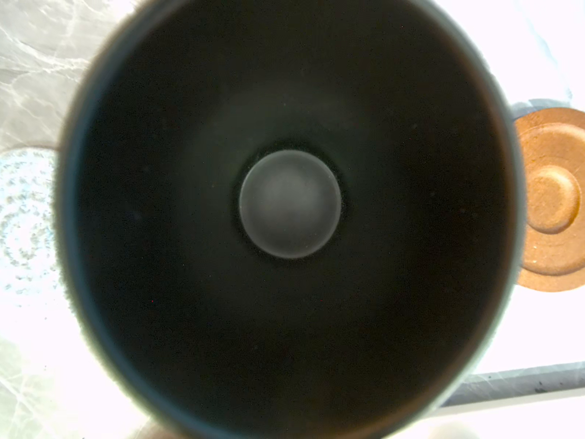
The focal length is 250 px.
From this vantage point, how far off is the brown wooden coaster @ (576, 198)?
1) 81 mm
2) 151 mm
2) 151 mm
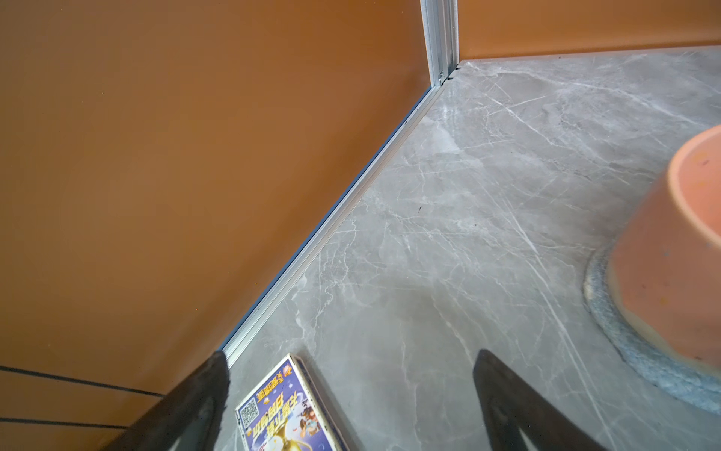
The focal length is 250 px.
From this vantage point, how far off is the small purple card box @ (286, 406)?
1) 377 mm
2) 192 mm
2) 192 mm
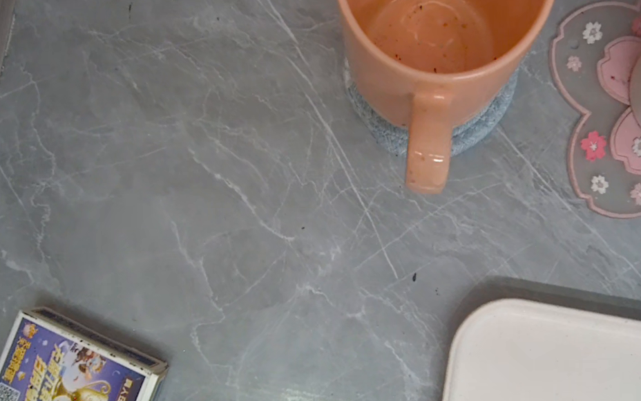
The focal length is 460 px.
From this vantage point, how far off is point (462, 301)?
1) 538 mm
2) 264 mm
3) 1098 mm
2) 264 mm
